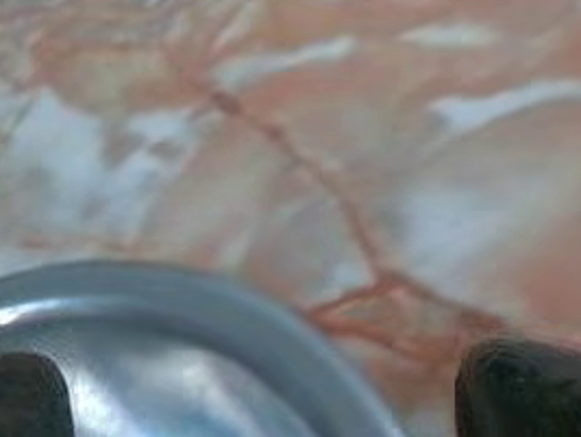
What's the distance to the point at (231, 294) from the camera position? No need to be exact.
~13 cm
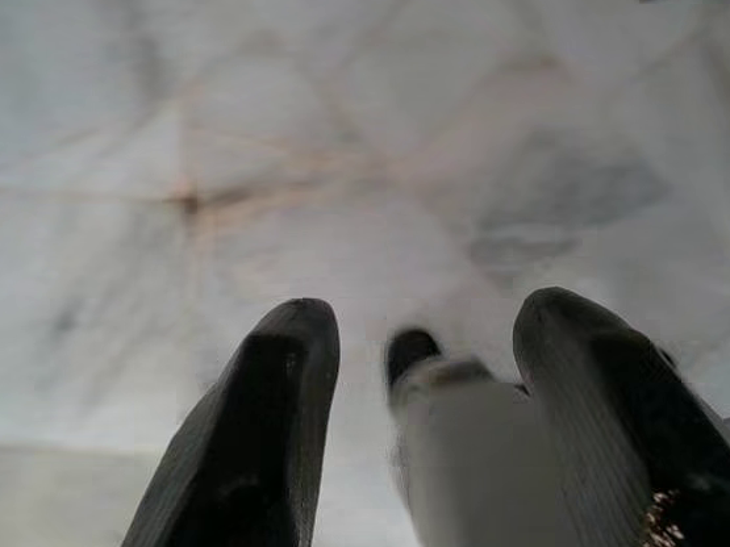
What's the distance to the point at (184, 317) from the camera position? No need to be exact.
~68 cm
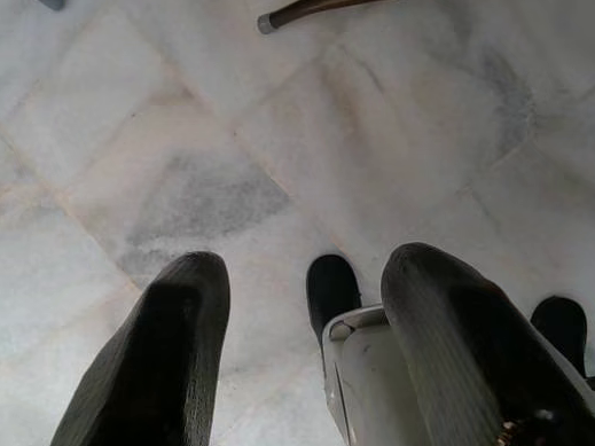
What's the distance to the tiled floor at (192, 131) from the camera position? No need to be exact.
~69 cm
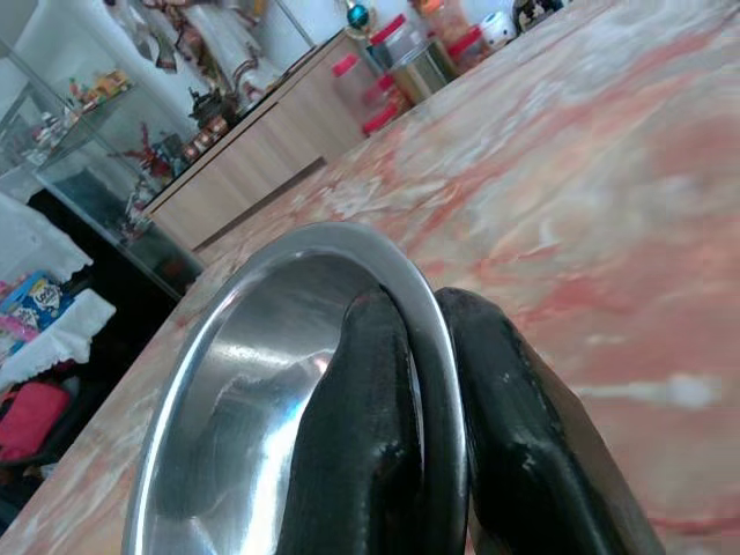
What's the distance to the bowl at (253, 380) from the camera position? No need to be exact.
~15 cm
